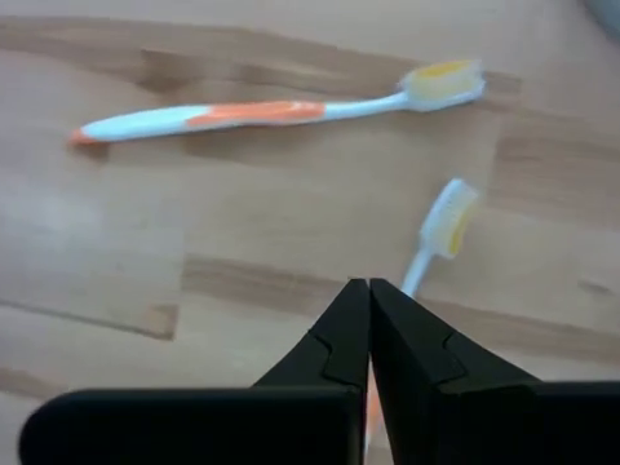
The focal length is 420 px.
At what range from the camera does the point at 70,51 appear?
0.199 m

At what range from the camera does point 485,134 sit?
0.575ft

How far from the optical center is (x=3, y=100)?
0.675ft

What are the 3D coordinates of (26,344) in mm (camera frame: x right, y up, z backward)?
(-139, -55, -213)

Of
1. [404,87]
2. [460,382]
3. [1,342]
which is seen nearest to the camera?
[460,382]

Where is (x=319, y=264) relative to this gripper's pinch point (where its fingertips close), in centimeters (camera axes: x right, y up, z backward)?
(-1.2, 0.3, -8.1)

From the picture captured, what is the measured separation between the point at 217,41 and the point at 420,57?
0.295ft

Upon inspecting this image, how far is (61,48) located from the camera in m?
0.200

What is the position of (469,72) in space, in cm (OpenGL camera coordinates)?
(6.4, 6.4, -16.3)

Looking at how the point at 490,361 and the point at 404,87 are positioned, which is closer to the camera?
the point at 490,361

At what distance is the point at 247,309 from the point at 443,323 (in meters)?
0.132

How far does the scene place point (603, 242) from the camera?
0.562ft

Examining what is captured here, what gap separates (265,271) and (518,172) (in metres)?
0.119

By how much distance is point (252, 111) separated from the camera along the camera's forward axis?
182 millimetres

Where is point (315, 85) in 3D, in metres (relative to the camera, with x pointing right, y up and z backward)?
(0.003, 0.064, -0.184)

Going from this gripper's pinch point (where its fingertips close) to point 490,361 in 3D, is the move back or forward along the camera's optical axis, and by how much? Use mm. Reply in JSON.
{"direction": "back", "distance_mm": 46}

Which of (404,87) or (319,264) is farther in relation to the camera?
(319,264)

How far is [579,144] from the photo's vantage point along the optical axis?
170mm

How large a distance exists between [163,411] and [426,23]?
185 millimetres

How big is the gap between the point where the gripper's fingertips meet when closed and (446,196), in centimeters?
8.5

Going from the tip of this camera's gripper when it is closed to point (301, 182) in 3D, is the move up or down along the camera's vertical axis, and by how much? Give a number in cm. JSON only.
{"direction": "up", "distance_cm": 3.9}

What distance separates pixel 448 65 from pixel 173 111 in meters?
0.118

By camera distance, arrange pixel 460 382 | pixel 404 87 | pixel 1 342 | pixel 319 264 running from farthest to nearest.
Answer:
1. pixel 1 342
2. pixel 319 264
3. pixel 404 87
4. pixel 460 382

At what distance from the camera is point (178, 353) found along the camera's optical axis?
7.96 inches

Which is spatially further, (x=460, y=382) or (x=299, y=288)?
(x=299, y=288)

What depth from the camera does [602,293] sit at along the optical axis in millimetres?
173

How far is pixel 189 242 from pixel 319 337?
13.8 centimetres
